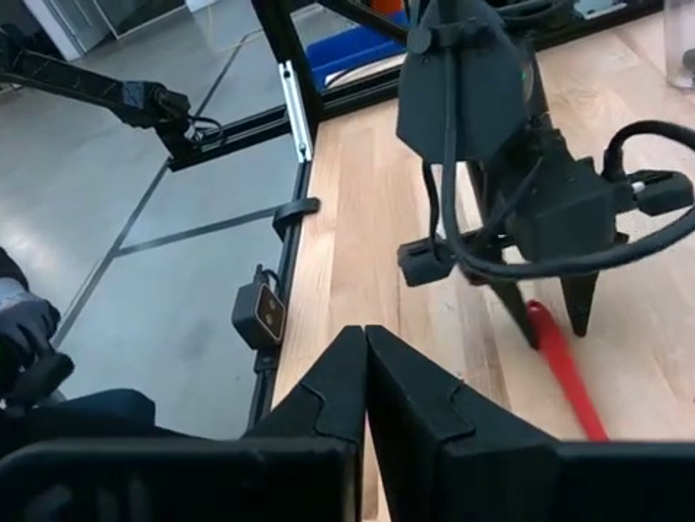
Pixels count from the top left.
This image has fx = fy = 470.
camera proximity the spot at pixel (x=87, y=29) vs the spot at pixel (x=268, y=161)	The spot at pixel (x=268, y=161).
camera proximity the spot at pixel (x=119, y=295) vs the spot at pixel (x=582, y=57)	The spot at pixel (x=582, y=57).
the spot at pixel (x=90, y=258) z distance from camera	246 cm.
